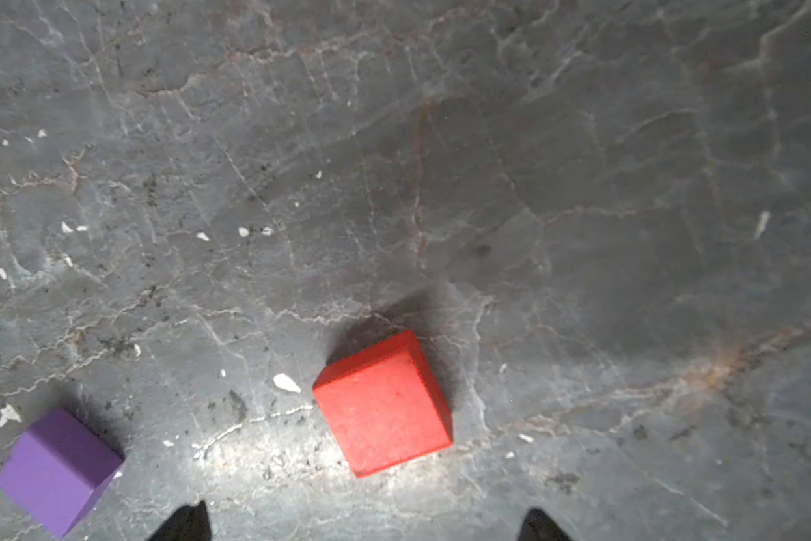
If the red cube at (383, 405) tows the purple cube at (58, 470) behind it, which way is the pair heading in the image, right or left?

right

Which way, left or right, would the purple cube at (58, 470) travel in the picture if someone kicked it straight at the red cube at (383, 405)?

right

